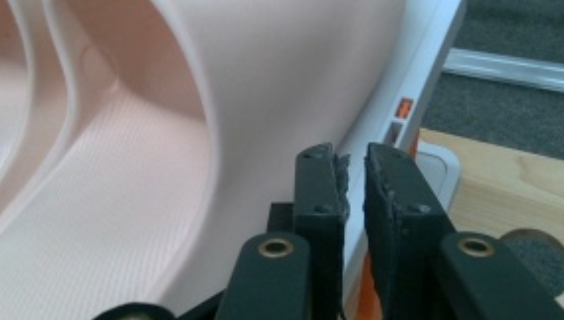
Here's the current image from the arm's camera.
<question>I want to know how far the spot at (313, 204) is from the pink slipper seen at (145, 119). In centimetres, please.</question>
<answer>12.8 cm</answer>
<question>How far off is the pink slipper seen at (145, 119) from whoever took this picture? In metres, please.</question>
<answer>0.188 m</answer>
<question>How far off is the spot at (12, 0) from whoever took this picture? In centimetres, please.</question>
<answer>16.3 cm</answer>
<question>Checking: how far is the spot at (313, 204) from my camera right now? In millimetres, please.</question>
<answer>80 mm</answer>
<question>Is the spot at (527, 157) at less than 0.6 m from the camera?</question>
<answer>Yep</answer>
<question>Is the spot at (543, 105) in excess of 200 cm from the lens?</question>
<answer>Nope</answer>
